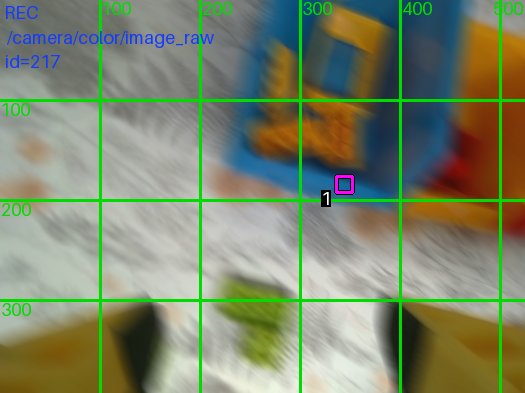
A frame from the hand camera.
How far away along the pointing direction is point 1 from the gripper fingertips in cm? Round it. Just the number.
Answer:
18
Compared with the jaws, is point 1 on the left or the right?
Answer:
right
